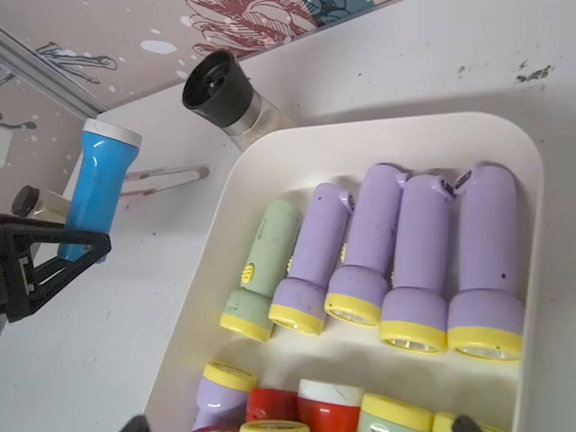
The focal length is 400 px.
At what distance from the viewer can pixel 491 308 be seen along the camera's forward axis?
238 mm

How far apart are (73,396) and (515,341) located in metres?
0.50

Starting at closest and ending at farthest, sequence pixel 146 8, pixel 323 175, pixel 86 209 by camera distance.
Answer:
pixel 86 209 < pixel 323 175 < pixel 146 8

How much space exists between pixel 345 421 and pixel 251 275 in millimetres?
141

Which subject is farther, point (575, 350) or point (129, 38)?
point (129, 38)

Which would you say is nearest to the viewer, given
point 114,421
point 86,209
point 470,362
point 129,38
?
point 470,362

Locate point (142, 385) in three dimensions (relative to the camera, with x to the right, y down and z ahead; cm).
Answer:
(-15.6, 17.1, 44.7)

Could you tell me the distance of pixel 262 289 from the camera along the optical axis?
0.36 metres

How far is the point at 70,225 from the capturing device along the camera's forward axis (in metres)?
0.36

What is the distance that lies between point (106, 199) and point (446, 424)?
309 millimetres

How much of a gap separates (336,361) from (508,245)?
0.16m

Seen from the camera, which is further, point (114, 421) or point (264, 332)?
point (114, 421)

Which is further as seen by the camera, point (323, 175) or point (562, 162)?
point (323, 175)

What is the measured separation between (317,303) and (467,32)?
0.930ft

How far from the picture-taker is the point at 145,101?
0.73 metres

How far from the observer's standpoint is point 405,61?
41.5cm

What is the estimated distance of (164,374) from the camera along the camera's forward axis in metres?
0.33

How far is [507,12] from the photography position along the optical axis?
368 mm

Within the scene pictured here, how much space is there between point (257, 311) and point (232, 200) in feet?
0.32

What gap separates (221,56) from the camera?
0.38 meters

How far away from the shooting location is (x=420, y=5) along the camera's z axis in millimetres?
437

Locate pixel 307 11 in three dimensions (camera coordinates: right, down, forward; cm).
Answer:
(2.8, -26.1, 54.7)

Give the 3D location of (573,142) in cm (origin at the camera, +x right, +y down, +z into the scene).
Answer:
(21.0, -5.1, 29.1)
